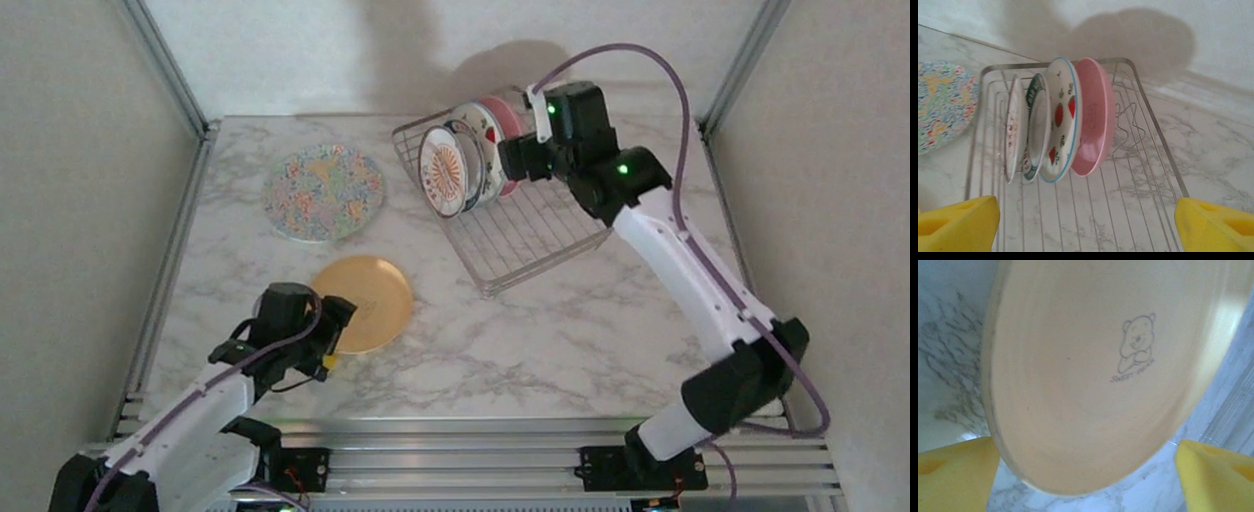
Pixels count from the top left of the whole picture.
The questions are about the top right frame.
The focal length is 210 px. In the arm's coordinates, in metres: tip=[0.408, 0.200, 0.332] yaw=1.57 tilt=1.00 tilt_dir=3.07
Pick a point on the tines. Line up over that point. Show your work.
Tines: at (1128, 123)
Where the gripper would land: (1069, 244)
Offset right in the picture ≈ 0.127 m
Offset up in the picture ≈ 0.250 m
Picture right, in the arm's axes = (cos(yaw), sin(yaw)) = (cos(1.57), sin(1.57)) = (0.001, 1.000)
Picture up, in the arm's axes = (-sin(yaw), cos(yaw)) = (-1.000, 0.001)
Move = offset right × picture right + offset up × picture up = 0.127 × (0.001, 1.000) + 0.250 × (-1.000, 0.001) = (-0.250, 0.127) m
Target = tip + move = (0.408, 0.200) + (-0.250, 0.127) = (0.158, 0.327) m
Distance to move = √((-0.250)² + 0.127²) = 0.280 m
Lined up before moving (within 0.02 m)? 0.280 ≥ 0.02, so no
